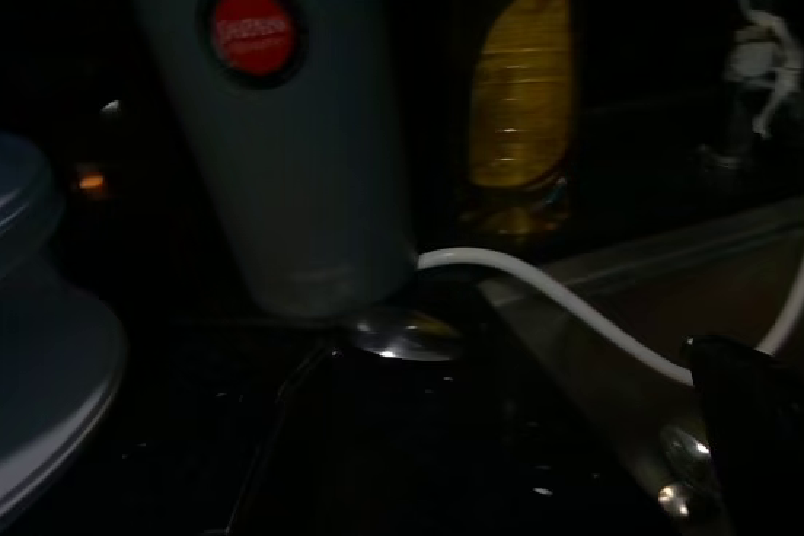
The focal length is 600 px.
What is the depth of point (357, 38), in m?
0.272
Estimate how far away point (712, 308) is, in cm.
45.2
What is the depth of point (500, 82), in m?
0.379
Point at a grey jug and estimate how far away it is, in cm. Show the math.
Position in the image: (276, 115)
Edges: (183, 128), (395, 90)
Apparent span = √((395 − 183)² + (128 − 90)²) = 215 px
Physical span ≈ 10.5 cm
Distance from the camera = focal length × physical span ÷ apparent span = 600 × 10.5 ÷ 215 = 29.3 cm
